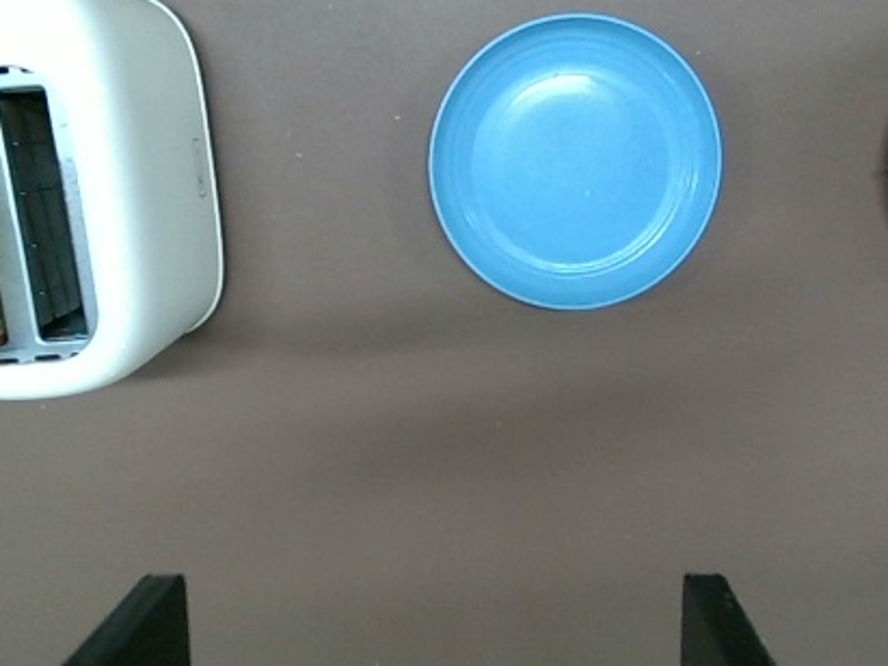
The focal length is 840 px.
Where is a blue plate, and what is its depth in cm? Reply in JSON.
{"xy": [577, 156], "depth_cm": 58.2}
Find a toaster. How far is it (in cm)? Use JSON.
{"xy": [68, 72], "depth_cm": 41.0}
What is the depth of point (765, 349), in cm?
62.2
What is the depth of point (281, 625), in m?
0.650
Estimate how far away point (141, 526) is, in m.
0.628
